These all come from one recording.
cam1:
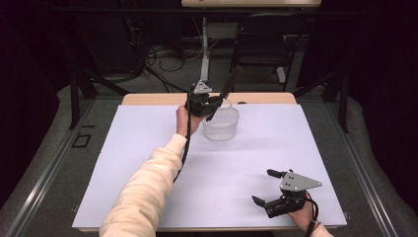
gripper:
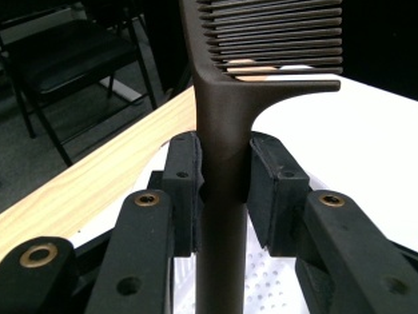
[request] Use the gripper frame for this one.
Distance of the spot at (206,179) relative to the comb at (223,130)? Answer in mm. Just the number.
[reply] 18
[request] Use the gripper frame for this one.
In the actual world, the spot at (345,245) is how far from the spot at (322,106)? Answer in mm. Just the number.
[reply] 362
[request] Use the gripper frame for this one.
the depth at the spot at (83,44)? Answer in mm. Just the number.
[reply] 1027
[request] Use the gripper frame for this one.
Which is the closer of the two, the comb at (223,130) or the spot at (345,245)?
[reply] spot at (345,245)
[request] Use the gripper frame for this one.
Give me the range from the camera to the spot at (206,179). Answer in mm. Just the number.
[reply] 101
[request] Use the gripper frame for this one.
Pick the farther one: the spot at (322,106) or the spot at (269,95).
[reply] spot at (322,106)
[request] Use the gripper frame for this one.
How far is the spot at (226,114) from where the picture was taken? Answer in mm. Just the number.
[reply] 94
